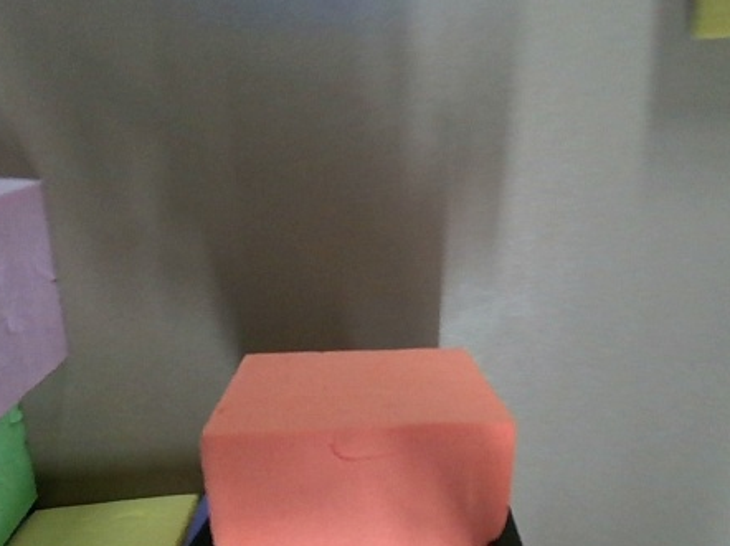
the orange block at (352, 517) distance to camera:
12.3 centimeters.
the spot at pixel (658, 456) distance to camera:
22.4 centimeters.
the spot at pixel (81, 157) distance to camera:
19.7 centimeters.
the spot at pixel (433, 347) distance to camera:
21.3 centimeters.
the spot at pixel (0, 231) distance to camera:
17.9 centimeters.
